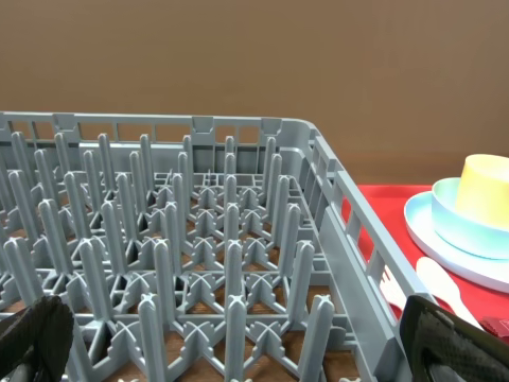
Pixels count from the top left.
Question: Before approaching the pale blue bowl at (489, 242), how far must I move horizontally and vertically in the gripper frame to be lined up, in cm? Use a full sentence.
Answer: To line the gripper up with the pale blue bowl at (489, 242) in its own frame, it should move 26.7cm to the right and 13.4cm down.

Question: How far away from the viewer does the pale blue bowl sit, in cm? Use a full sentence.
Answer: The camera sees the pale blue bowl at a depth of 36.0cm.

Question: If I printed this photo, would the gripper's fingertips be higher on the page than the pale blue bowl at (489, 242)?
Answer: No.

